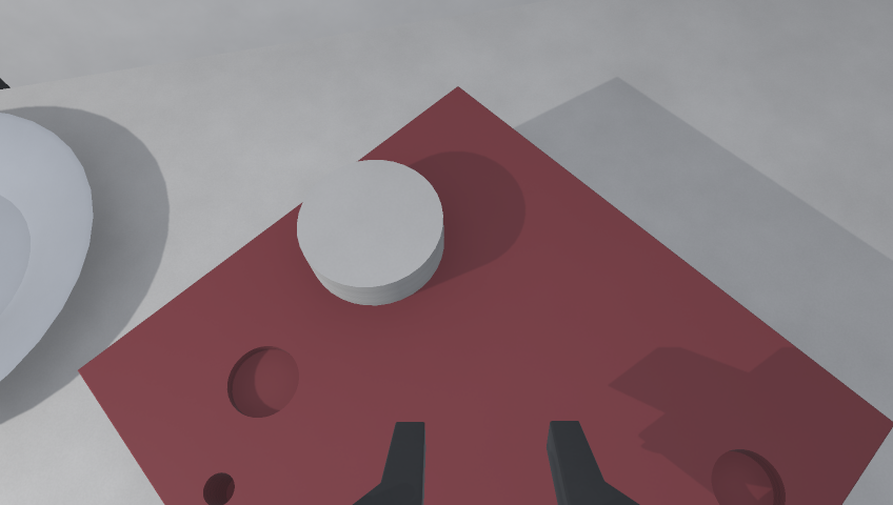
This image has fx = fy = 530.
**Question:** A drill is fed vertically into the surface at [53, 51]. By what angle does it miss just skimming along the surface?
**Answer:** 0°

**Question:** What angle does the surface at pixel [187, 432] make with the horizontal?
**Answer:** 0°

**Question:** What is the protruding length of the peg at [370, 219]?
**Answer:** 1.7 cm

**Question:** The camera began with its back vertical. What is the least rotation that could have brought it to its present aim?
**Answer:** 64°

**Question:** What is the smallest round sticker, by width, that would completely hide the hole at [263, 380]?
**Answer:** 2.3 cm

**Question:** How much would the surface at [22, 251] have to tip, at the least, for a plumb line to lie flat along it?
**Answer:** 90°

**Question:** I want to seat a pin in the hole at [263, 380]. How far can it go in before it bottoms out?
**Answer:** 0.4 cm

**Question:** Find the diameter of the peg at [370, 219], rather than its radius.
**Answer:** 5.0 cm

